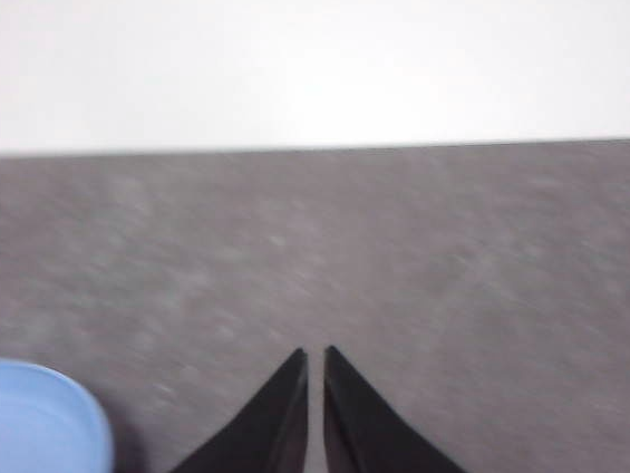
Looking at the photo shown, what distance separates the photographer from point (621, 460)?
25.7 centimetres

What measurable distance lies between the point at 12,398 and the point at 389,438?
291 mm

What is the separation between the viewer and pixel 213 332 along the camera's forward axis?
36.0 cm

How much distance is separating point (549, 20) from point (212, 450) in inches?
27.15

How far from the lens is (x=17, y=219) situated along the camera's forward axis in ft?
1.785

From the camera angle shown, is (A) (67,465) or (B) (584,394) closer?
(A) (67,465)

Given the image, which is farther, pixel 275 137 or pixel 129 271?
pixel 275 137

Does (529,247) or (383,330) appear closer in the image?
(383,330)

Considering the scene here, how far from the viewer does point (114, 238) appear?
499 millimetres

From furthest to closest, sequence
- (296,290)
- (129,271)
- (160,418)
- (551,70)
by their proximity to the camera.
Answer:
(551,70) > (129,271) > (296,290) > (160,418)

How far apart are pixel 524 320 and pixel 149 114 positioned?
1.834 feet

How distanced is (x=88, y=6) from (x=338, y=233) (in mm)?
445

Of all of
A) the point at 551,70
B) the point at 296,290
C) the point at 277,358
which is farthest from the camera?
the point at 551,70

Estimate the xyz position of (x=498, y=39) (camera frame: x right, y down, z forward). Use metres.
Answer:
(0.230, -0.246, 0.636)

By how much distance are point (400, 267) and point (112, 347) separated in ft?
0.776

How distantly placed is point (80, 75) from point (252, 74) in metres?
0.231

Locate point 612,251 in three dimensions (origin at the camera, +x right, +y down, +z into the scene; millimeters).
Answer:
(264, 13, 450)

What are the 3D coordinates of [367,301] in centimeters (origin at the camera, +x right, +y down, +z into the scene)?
(4.1, 5.1, 38.9)

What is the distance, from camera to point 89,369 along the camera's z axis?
1.080 ft

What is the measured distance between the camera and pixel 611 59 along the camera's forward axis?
25.26 inches

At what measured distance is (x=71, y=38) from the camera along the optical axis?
0.657 meters

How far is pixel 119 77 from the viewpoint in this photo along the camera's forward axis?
0.680m

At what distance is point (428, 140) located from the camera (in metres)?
0.704
